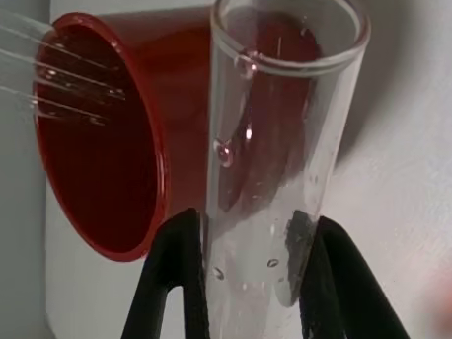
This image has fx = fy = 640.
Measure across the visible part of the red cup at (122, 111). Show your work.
True span ≈ 8.1 cm
Endpoints: (122, 14), (122, 260)
Span in the image = 260 − 14 = 246 px
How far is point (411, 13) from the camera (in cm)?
20.9
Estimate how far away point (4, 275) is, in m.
0.50
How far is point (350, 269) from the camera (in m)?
0.11
